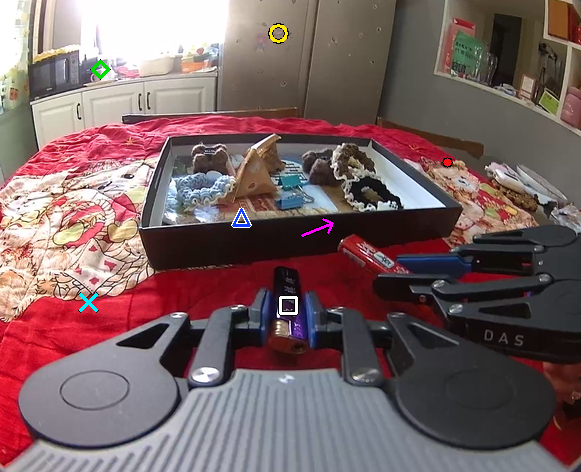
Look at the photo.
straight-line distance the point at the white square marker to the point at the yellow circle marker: 1.384 m
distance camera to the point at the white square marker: 0.138 m
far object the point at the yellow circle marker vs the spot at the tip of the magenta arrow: the point at the yellow circle marker
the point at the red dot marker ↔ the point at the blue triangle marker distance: 0.490 m
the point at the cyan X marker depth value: 0.159 m
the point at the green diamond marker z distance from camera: 1.225 m
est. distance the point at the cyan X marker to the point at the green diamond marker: 1.903 m
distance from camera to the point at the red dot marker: 0.515 m
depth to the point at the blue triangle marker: 0.260 m
